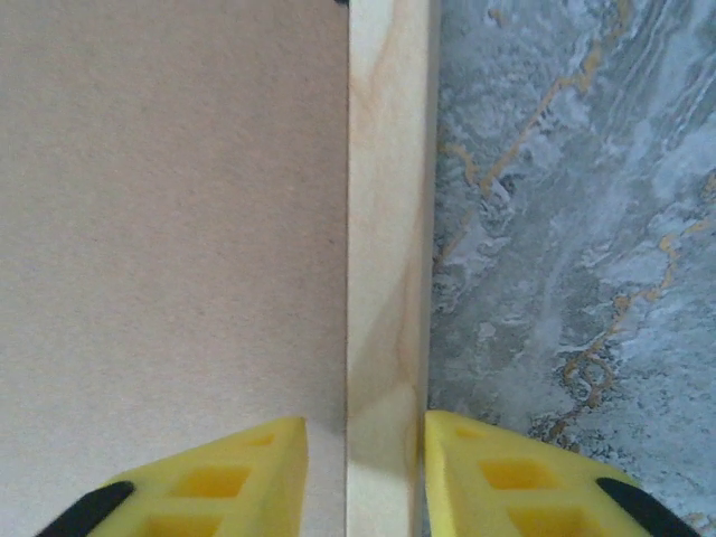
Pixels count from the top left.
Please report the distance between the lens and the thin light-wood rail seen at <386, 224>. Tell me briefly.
About 8.6 cm from the camera.

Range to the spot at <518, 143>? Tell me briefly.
9.0 cm or so.

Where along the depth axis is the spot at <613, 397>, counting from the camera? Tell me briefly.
Roughly 9.1 cm from the viewpoint.

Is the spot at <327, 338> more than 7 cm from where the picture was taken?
yes

